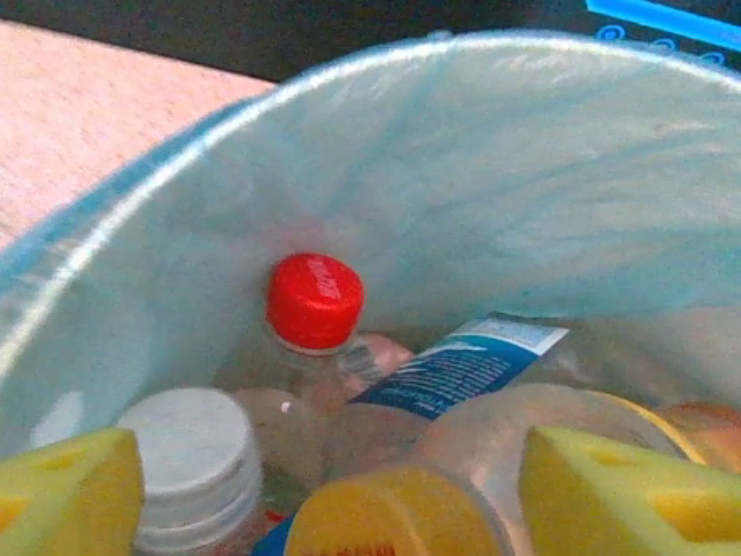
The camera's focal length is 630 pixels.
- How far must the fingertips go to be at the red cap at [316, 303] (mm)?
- approx. 99 mm
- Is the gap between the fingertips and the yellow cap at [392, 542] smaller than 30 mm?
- yep
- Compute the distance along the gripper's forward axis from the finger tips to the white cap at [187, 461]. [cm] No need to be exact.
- approx. 4 cm
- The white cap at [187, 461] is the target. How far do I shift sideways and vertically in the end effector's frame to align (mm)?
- 34 mm to the left / 47 mm down
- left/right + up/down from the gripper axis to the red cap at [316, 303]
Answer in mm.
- 3 mm to the left / 33 mm down
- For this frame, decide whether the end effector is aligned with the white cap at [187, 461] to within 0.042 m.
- nope
